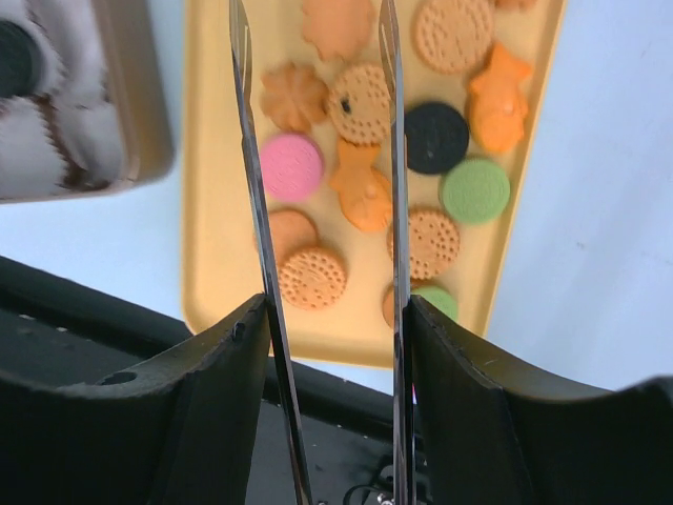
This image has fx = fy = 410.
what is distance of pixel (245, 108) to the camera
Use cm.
26.4

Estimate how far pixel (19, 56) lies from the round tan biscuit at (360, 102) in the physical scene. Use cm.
20.9

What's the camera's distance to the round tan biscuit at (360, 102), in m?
0.251

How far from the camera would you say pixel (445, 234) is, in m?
0.274

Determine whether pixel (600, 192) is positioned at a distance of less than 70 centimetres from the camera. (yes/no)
Yes.

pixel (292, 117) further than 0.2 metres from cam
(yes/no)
Yes.

